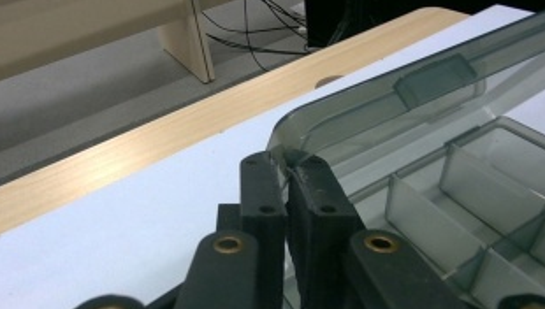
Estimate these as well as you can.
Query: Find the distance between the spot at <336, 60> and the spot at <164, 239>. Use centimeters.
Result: 31.9
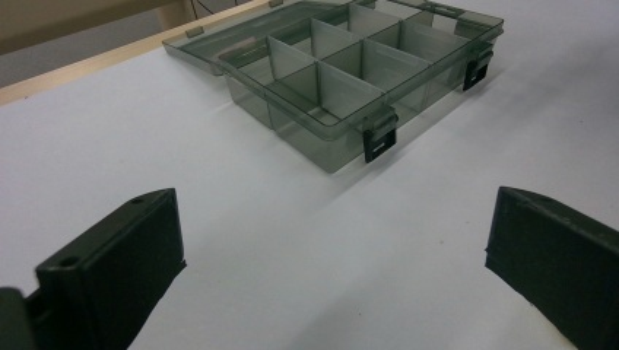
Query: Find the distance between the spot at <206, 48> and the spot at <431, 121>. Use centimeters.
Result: 24.9
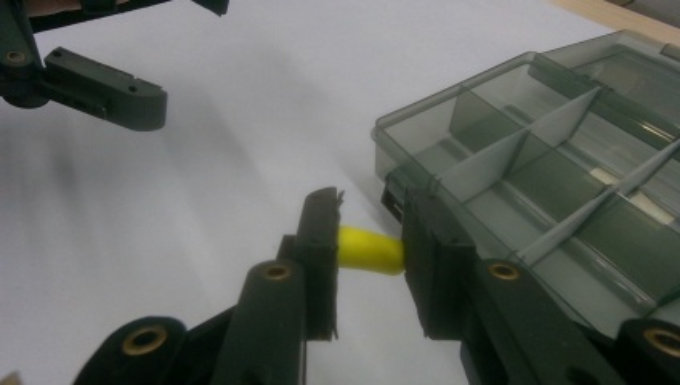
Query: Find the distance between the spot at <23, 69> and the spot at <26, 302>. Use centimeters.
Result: 12.3
